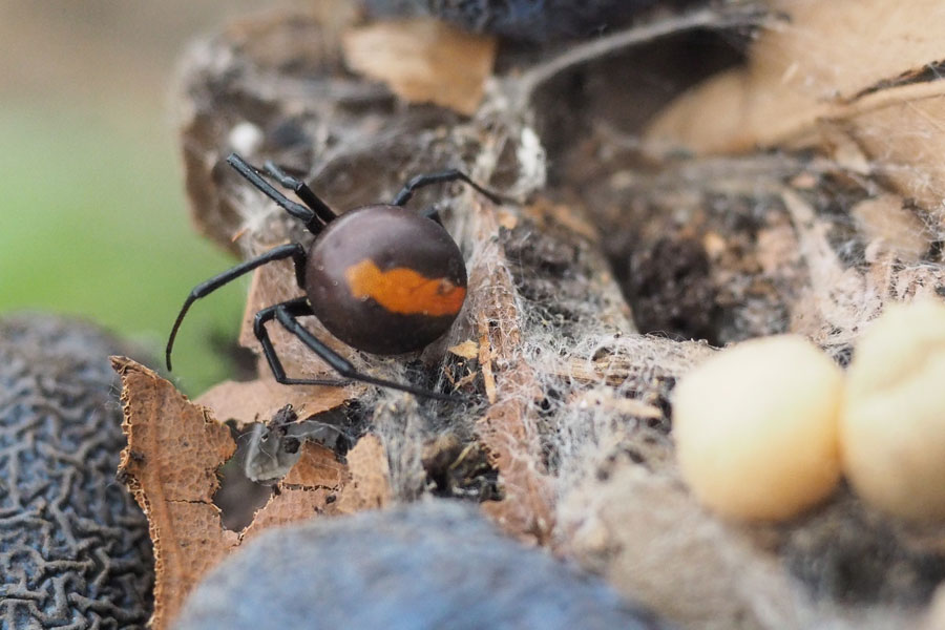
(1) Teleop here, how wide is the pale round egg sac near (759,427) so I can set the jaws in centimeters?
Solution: 1.1 cm
